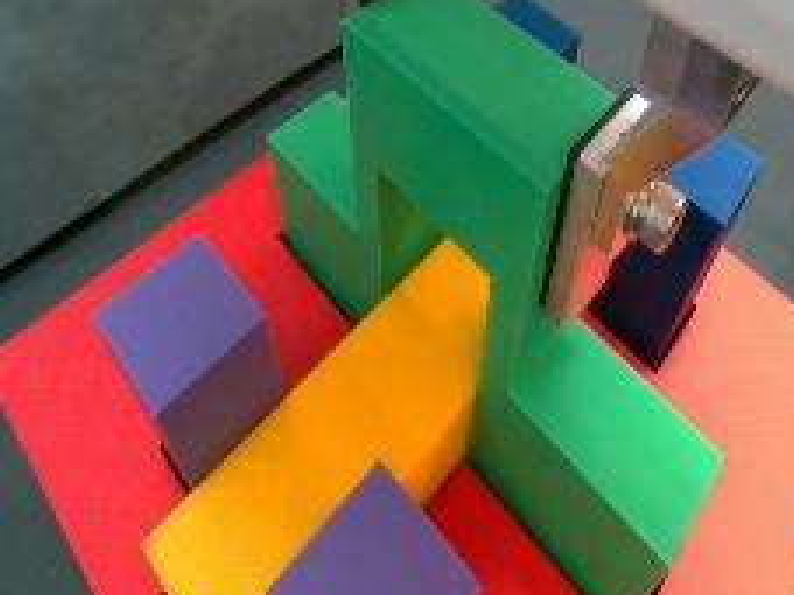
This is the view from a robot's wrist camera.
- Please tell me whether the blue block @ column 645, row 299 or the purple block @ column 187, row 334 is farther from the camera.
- the blue block
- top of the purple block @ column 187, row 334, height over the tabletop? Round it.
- approximately 11 centimeters
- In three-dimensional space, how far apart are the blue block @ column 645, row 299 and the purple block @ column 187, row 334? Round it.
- approximately 14 centimeters
